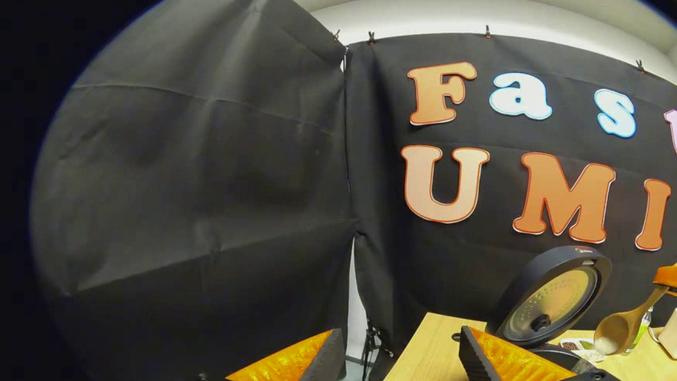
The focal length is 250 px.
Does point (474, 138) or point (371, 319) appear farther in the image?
point (371, 319)

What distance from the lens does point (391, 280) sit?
1039 millimetres

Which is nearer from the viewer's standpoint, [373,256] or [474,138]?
[474,138]

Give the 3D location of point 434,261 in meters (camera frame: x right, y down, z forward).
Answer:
(0.366, 0.309, 0.862)

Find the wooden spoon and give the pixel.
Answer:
[624, 326]

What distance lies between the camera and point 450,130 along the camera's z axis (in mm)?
837

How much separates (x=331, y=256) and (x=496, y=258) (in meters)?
0.613

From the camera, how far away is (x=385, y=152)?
1.033 meters

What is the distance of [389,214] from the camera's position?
102.6cm

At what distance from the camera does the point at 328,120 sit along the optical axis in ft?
3.198

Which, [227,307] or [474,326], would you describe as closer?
[227,307]

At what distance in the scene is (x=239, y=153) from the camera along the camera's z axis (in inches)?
23.59

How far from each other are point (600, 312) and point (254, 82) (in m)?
1.477

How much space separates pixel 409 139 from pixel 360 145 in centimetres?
21.4

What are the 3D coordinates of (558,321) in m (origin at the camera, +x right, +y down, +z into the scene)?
(0.404, 0.273, 0.263)

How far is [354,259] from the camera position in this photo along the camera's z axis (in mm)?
1051

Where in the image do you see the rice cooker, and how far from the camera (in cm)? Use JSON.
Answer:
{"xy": [551, 307], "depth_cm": 26.1}

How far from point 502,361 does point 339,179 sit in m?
0.952

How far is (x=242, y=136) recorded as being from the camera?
0.610 metres
